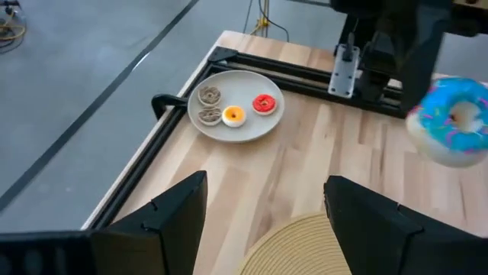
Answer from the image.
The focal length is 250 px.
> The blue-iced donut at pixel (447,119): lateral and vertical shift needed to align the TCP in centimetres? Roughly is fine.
9 centimetres to the right, then 2 centimetres up.
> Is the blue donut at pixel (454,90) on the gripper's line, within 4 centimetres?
No.
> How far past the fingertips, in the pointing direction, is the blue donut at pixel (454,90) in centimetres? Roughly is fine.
3 centimetres.
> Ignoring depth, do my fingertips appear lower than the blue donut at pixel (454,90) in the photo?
Yes.
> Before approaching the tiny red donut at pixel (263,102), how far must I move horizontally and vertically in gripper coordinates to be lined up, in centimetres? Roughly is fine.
2 centimetres to the right, then 5 centimetres down.
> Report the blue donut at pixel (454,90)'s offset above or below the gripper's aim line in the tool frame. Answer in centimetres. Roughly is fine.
4 centimetres up.
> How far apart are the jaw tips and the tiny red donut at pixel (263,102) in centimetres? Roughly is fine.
43 centimetres.
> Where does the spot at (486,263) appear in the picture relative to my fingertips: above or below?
Below.
